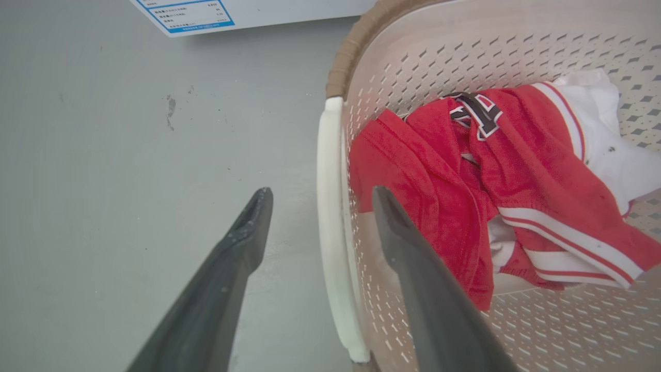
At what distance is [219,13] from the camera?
246mm

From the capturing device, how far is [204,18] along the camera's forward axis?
25.2cm

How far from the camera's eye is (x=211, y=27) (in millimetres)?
253
